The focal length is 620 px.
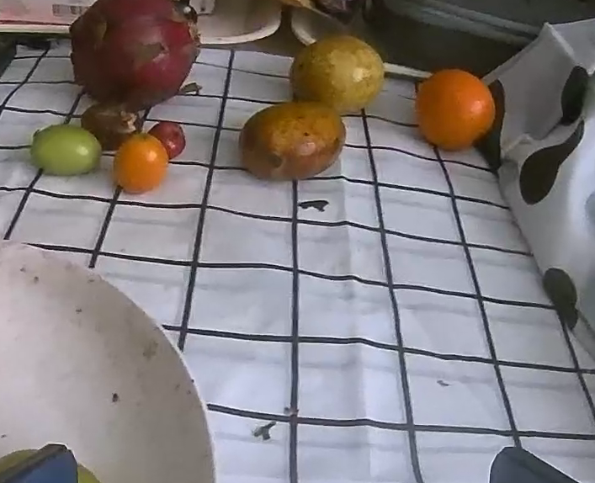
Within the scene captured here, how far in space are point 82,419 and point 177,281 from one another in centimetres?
8.6

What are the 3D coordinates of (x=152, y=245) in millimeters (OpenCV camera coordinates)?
(-68, 1, 293)

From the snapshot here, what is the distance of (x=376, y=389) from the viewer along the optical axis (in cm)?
24.9

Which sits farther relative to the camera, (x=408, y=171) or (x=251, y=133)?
(x=408, y=171)

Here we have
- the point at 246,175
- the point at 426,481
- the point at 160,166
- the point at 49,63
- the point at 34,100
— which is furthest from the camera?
the point at 49,63

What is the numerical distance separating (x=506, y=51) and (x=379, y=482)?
32.2 cm

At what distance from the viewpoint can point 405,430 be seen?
23.5 cm

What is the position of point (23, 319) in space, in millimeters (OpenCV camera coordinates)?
(-107, 29, 230)

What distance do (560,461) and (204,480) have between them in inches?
5.90

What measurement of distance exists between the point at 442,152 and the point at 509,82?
0.08 metres

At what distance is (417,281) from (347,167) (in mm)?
92

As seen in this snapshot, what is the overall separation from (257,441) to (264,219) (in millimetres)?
128

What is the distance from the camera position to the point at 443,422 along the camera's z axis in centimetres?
24.1

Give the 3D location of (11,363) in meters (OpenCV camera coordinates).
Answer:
(-0.110, 0.045, 0.221)

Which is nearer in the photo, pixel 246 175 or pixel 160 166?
pixel 160 166

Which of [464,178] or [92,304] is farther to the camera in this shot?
[464,178]

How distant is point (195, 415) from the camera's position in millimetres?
191

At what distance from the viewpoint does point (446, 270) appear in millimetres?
312

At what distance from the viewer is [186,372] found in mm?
201

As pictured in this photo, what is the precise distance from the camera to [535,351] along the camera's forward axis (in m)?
0.28

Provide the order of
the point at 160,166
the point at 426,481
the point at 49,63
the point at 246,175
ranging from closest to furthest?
the point at 426,481 → the point at 160,166 → the point at 246,175 → the point at 49,63

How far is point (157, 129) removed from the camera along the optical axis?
0.34 m

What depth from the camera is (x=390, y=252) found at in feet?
1.03
